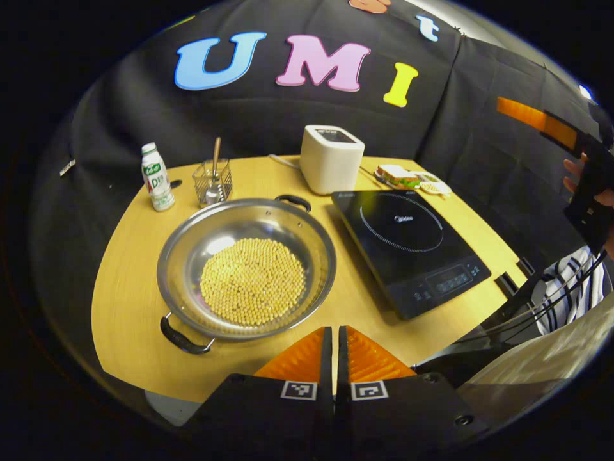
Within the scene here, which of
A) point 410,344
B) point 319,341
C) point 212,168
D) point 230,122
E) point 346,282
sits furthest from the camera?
point 230,122

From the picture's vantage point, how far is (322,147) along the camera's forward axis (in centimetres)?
44.2

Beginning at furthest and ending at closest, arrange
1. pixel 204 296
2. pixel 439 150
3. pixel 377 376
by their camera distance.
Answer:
pixel 439 150
pixel 204 296
pixel 377 376

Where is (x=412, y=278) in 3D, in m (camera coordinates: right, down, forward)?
(0.161, 0.086, 0.278)

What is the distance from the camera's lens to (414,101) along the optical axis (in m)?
0.713

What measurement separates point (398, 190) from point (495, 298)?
39.1cm

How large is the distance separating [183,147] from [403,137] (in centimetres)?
104.0

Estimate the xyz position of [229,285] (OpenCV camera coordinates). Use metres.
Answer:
(-0.127, 0.098, 0.303)

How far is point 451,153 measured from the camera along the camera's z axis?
0.778m

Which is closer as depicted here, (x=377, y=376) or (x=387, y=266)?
(x=377, y=376)

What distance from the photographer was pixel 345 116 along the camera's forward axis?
754mm

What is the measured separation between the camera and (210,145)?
70.2 centimetres

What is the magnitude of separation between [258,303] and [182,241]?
182 millimetres

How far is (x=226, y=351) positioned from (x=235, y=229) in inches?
9.73

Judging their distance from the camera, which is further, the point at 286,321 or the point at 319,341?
the point at 286,321

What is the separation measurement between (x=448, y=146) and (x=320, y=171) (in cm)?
79.7

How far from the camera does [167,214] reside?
1.464ft

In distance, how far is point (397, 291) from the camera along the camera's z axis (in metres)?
0.263

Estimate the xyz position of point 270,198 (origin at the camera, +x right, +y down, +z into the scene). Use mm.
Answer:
(-96, -96, 528)

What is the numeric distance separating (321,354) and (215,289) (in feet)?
0.836

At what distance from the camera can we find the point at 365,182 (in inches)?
24.25

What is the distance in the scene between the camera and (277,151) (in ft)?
2.684

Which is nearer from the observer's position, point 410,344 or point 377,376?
point 377,376
